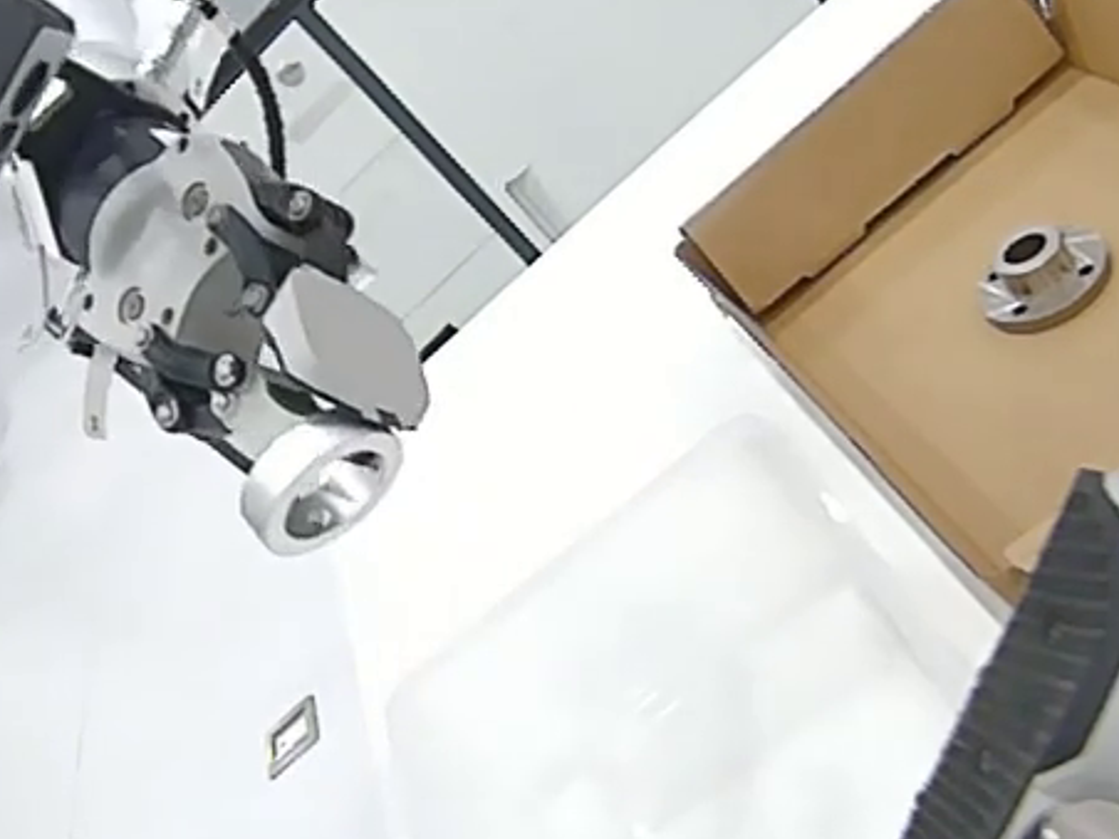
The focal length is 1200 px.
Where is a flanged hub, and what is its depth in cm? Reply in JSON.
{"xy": [1045, 271], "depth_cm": 50.2}
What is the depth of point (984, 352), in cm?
51.5
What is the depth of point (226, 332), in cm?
36.0
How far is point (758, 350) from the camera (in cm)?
57.0
